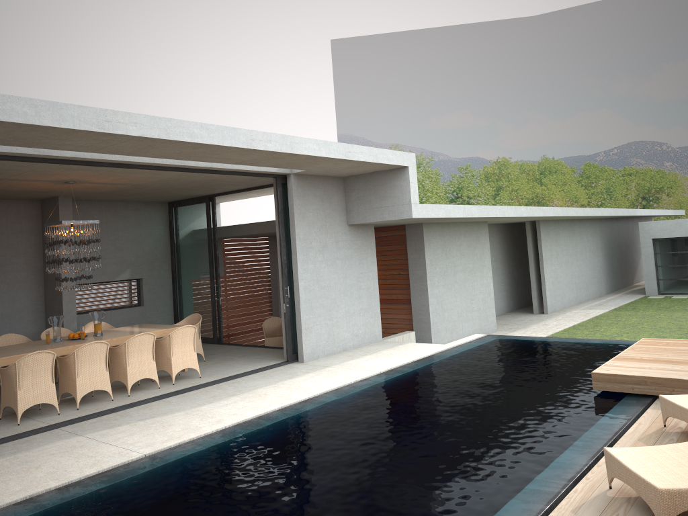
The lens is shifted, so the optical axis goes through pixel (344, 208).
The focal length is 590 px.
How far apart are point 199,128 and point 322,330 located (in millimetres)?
4907

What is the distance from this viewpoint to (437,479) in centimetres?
481

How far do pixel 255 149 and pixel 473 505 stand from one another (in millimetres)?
4976

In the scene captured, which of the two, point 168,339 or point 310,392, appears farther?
point 168,339

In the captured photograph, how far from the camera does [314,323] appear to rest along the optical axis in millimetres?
10448

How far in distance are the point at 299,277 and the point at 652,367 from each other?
5.52 m

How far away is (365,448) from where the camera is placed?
223 inches

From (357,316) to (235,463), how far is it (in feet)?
19.7

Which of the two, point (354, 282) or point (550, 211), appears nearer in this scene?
point (354, 282)

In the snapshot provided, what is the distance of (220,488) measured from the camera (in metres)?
4.94

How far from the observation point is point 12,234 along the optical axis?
11.3 metres

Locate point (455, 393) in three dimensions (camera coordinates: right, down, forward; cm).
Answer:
(140, 233, 747)

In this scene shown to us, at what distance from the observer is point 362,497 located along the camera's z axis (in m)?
4.56

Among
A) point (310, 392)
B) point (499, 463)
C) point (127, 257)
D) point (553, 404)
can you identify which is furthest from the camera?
point (127, 257)

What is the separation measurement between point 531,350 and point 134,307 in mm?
8376

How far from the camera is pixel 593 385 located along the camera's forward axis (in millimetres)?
7007

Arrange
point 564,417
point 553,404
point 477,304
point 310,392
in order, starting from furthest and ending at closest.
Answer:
point 477,304 > point 310,392 > point 553,404 > point 564,417

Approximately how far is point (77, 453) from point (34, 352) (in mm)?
1894

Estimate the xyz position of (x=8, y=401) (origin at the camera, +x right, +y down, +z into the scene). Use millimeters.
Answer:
(-4228, 2435, 7480)

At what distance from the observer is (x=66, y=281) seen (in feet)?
31.2

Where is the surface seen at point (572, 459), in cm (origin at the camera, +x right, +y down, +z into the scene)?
(193, 213, 501)

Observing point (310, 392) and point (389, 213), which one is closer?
point (310, 392)

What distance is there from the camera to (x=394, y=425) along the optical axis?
6318mm
